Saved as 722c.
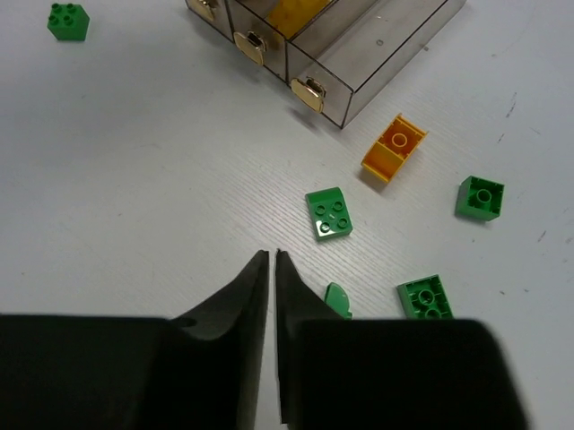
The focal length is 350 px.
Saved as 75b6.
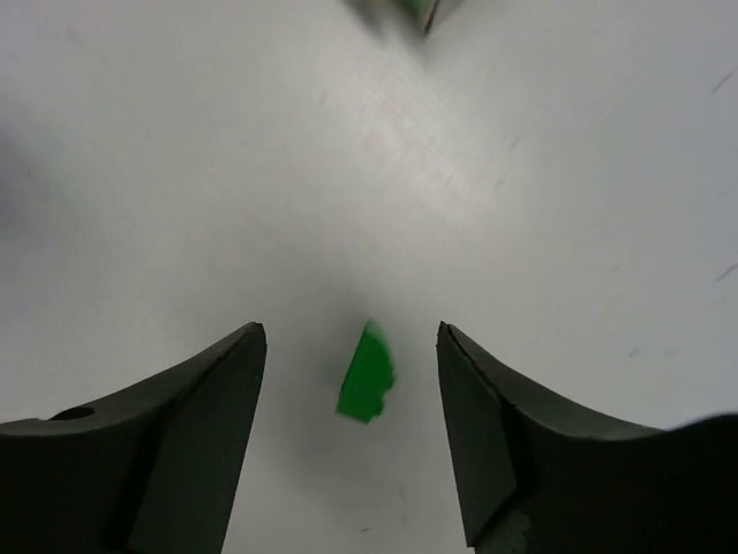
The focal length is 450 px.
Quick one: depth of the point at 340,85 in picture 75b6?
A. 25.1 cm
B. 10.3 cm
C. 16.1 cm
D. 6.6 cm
A
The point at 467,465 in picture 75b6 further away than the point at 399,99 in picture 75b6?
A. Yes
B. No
B
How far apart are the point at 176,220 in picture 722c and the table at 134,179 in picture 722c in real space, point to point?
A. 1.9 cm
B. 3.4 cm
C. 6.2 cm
C
